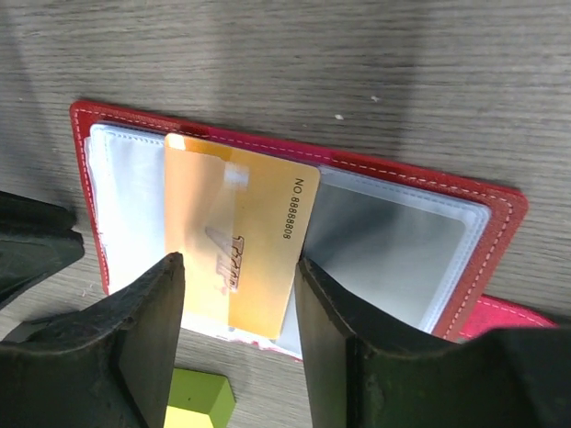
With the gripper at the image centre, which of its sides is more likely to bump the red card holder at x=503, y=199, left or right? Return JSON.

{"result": "right"}

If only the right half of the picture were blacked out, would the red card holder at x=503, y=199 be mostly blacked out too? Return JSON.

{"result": "yes"}

